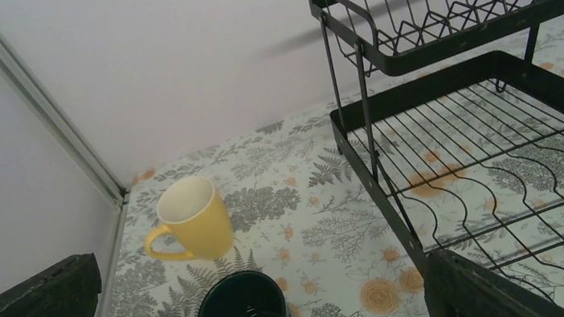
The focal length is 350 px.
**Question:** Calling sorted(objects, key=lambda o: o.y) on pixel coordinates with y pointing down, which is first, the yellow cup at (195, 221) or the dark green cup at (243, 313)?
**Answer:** the yellow cup

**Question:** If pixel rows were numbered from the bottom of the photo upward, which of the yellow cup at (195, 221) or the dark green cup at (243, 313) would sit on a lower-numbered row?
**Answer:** the dark green cup

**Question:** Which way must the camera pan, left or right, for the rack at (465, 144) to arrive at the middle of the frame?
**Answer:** right

